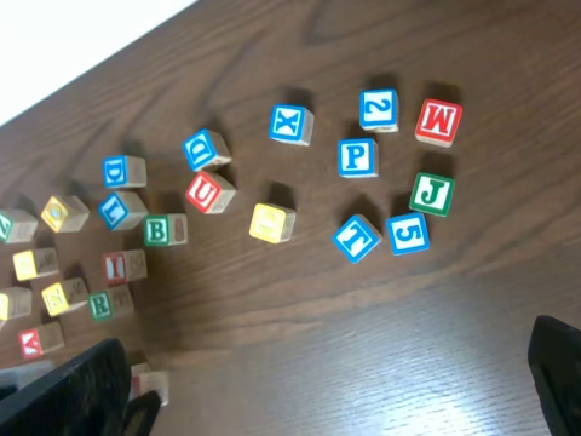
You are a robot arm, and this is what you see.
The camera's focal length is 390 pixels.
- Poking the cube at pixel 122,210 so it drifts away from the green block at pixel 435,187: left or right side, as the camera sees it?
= right
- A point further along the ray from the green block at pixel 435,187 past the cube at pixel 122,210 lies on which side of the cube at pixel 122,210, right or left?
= left
